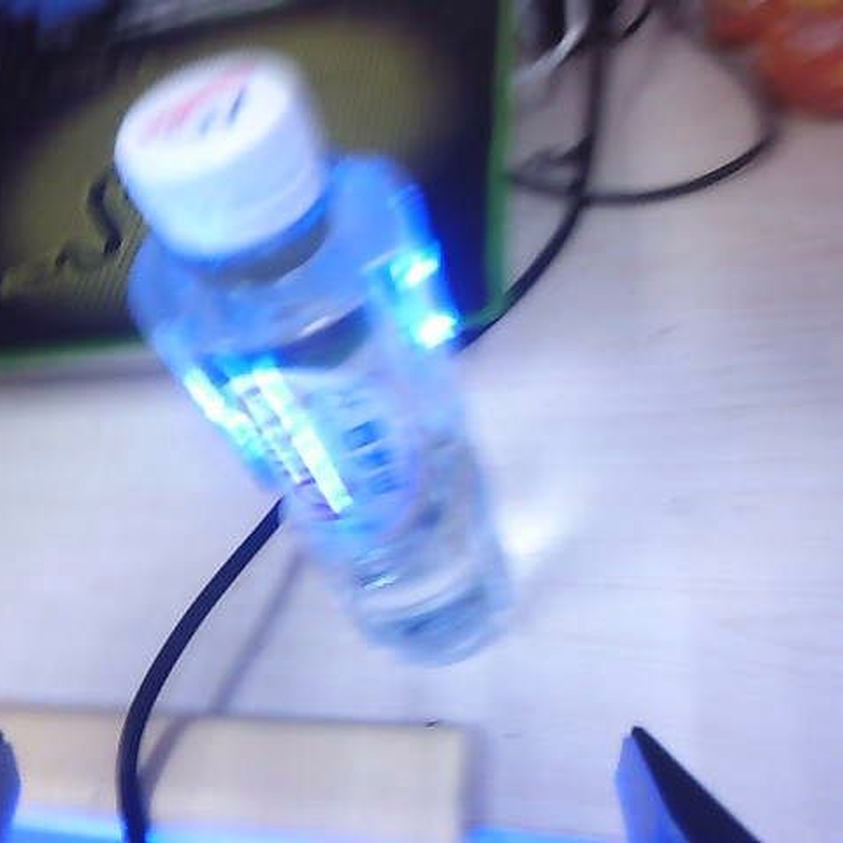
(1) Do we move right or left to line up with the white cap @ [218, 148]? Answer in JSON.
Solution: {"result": "left"}
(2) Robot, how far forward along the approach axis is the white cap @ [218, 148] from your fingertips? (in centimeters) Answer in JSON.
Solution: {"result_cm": 6.5}
